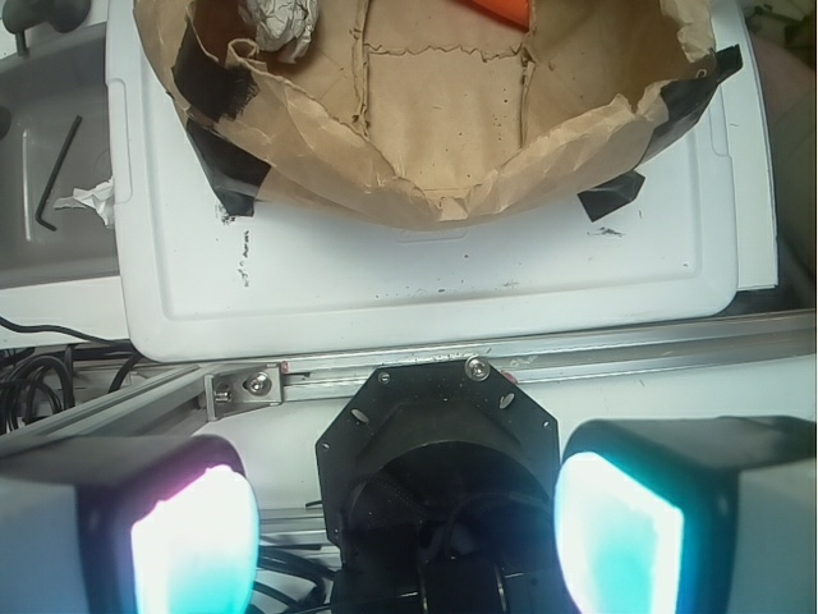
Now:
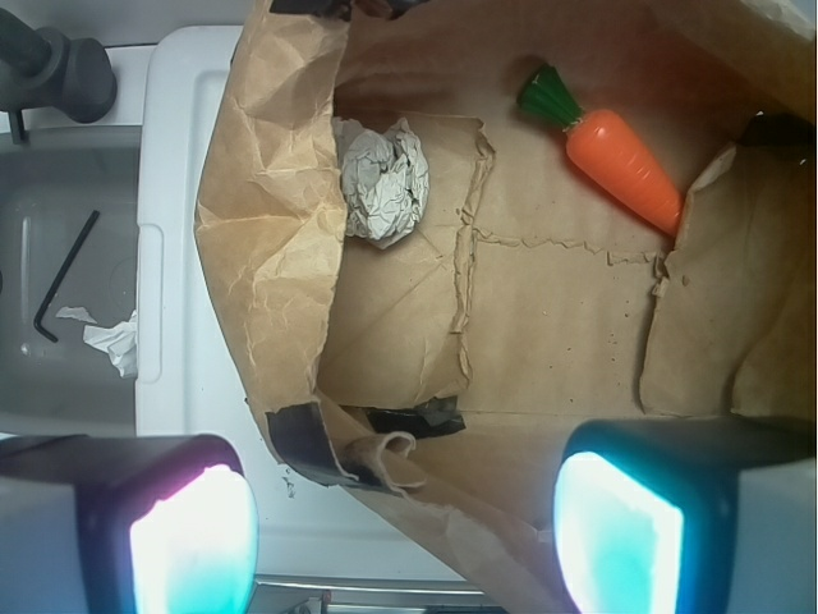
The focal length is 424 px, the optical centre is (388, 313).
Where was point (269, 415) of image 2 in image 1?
[173, 69]
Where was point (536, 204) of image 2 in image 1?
[416, 17]
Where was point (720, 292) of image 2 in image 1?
[582, 71]
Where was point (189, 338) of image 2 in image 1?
[153, 167]
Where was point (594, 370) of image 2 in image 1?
[483, 150]
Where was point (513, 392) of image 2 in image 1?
[416, 174]
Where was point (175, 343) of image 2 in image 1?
[142, 173]
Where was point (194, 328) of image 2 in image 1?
[156, 158]
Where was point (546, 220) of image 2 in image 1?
[426, 29]
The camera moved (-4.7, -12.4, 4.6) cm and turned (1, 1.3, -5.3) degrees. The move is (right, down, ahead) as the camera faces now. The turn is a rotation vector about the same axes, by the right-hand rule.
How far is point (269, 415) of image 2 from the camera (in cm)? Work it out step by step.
Same point in image 1: (173, 69)
Lens distortion: too large to triangulate
Depth: about 10.7 cm
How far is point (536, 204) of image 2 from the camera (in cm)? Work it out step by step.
Same point in image 1: (416, 17)
Lens distortion: too large to triangulate
Depth: about 21.4 cm
